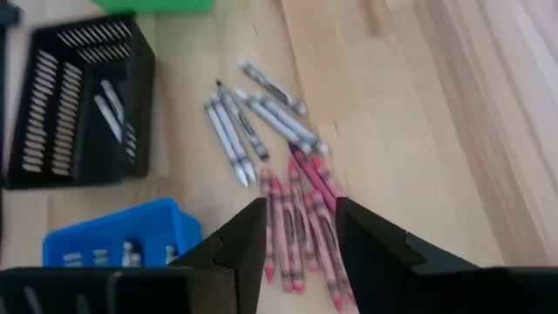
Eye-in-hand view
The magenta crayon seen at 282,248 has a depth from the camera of 22.4 centimeters.
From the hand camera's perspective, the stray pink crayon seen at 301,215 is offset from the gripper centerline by 6.6 centimeters down.
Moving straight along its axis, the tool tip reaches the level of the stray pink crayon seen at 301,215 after 10.1 centimeters.
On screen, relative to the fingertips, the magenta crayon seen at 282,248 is lower.
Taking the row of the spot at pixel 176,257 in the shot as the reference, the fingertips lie above it.
